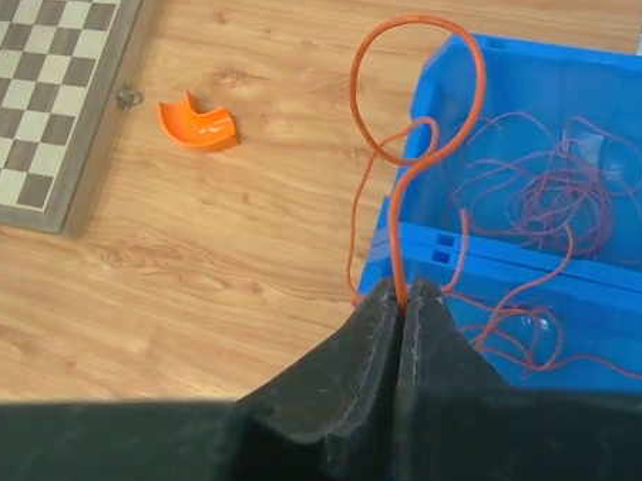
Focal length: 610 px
(1) I'm wondering how far pixel (269, 292) is from pixel (46, 138). Answer in millimeters. A rough figure will do.
Solution: It's about 274 millimeters.
(2) Compute the depth of pixel (305, 217) in camera coordinates. Answer in millimeters. A rough figure will do.
Solution: Its depth is about 541 millimeters.
(3) Along the viewing direction, how far away is pixel (269, 292)? Answer in millimeters. A rough figure will do.
Solution: 535 millimeters from the camera.
(4) pixel (338, 219) further from lens than pixel (46, 138)
Answer yes or no.
Solution: No.
(5) How far does pixel (144, 312) sit from pixel (305, 217)? Answer in millimeters. A rough figure will do.
Solution: 166 millimeters
(6) What distance is pixel (234, 131) from the camera at? Answer in millimeters. A rough figure will do.
Solution: Estimated at 574 millimeters.
(7) Guess how far pixel (144, 312) is from the lens. Answer in millimeters. A rough figure will do.
Solution: Close to 573 millimeters.
(8) distance from camera to pixel (296, 202)? Answer in millimeters. A rough figure will do.
Solution: I'd estimate 547 millimeters.
